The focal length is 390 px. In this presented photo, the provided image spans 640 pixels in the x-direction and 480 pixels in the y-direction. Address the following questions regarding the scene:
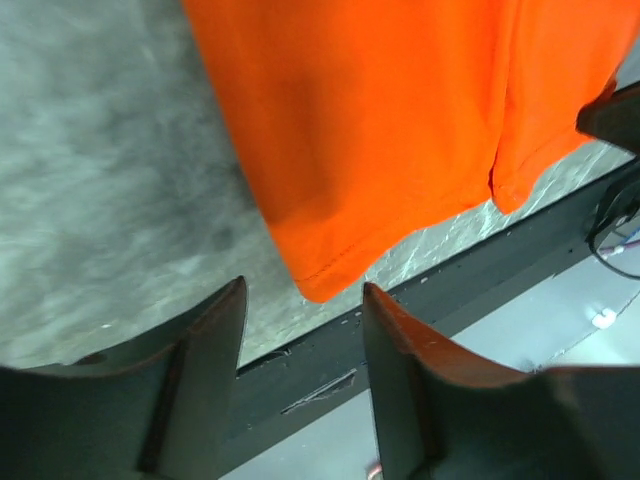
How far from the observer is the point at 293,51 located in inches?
4.79

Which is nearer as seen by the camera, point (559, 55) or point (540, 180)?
point (559, 55)

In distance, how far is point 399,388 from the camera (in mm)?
78

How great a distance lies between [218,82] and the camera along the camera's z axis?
0.387 ft

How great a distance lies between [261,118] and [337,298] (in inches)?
5.13

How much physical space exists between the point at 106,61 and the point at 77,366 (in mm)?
79

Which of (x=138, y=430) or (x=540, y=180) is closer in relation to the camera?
(x=138, y=430)

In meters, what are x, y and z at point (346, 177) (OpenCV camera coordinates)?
(0.012, -0.027, 0.164)

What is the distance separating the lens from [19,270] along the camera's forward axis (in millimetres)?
127

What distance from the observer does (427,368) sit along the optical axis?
7.0cm

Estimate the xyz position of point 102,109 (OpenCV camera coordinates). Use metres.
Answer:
(-0.061, -0.037, 0.109)

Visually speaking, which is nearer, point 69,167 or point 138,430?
point 138,430

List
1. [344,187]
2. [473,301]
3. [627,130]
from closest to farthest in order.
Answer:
1. [344,187]
2. [627,130]
3. [473,301]

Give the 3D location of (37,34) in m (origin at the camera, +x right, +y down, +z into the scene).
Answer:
(-0.067, -0.050, 0.092)

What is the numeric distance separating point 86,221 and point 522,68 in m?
0.184

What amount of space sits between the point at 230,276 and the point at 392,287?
12.0 cm

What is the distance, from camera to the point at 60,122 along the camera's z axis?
106 mm

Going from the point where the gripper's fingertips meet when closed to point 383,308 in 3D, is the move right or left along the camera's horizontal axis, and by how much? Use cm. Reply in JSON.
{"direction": "right", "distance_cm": 2.5}

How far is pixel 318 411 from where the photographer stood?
1.020ft

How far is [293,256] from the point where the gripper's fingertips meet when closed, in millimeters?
29

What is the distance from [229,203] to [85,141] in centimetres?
5.3

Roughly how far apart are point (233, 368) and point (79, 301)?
0.068 m

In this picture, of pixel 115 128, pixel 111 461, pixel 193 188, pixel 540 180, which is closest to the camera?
pixel 111 461

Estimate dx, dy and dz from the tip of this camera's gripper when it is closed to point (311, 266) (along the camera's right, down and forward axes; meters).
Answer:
(0.003, -0.006, 0.035)

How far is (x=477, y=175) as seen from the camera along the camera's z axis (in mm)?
204

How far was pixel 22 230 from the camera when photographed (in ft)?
0.391

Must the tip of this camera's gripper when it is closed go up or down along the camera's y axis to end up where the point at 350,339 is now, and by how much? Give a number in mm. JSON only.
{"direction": "down", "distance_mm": 49}
